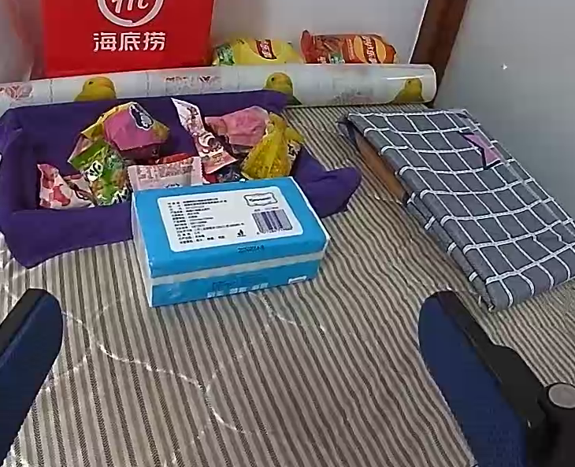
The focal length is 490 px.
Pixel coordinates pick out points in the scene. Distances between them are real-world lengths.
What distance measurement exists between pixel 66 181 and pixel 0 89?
0.169 metres

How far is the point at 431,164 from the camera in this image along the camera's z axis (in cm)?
59.7

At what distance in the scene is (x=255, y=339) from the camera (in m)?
0.392

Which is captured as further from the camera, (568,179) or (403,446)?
(568,179)

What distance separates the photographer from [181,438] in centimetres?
31.7

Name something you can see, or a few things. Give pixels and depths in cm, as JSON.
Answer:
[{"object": "purple tray", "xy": [61, 231], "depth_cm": 39.7}, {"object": "tissue box", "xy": [230, 239], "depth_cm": 39.1}]

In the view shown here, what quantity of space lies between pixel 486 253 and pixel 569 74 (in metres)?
0.376

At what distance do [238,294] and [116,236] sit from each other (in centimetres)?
12.6

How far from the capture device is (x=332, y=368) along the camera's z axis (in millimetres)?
387

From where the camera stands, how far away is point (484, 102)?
82.1cm

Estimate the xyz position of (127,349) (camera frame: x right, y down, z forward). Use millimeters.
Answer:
(-122, 94, 358)

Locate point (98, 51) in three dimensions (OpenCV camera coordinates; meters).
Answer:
(-0.243, -0.232, 0.560)

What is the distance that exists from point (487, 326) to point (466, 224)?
0.119m

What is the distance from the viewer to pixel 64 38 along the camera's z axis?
53.1 centimetres

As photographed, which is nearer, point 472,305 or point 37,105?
point 472,305

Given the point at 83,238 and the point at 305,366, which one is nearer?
the point at 305,366

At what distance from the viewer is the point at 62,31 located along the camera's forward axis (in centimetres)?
52.1

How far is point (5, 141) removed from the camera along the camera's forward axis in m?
0.447
